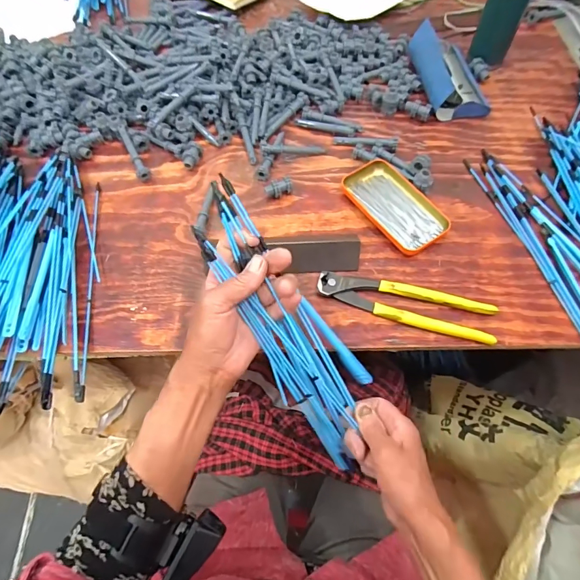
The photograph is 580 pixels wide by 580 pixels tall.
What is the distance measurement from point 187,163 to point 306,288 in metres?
0.26

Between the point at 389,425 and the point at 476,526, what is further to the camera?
the point at 476,526

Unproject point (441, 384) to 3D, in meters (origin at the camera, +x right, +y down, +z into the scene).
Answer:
(0.357, 0.223, 0.904)

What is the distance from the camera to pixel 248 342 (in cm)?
36.2

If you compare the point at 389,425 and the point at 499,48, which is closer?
the point at 389,425

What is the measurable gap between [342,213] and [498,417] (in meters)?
0.56

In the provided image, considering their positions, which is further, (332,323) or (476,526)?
(476,526)

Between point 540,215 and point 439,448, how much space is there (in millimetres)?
471

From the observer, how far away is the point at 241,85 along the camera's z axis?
610 millimetres

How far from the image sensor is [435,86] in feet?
1.96

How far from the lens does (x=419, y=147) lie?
0.58m

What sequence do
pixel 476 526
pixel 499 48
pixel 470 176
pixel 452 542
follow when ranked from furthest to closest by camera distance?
1. pixel 476 526
2. pixel 499 48
3. pixel 470 176
4. pixel 452 542

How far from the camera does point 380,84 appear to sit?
63.1 centimetres

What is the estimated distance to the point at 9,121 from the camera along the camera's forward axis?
1.992 ft

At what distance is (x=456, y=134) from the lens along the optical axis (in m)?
0.59

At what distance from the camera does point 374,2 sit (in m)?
0.74

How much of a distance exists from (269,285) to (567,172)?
46.3 centimetres

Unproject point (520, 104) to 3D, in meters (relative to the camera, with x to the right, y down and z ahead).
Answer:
(0.375, -0.300, 0.620)

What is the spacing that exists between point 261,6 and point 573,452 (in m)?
0.95

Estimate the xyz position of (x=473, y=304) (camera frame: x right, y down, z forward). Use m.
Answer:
(0.211, 0.017, 0.440)

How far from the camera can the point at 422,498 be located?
344 millimetres

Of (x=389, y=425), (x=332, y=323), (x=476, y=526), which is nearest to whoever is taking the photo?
(x=389, y=425)

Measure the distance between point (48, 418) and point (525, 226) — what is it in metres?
0.94
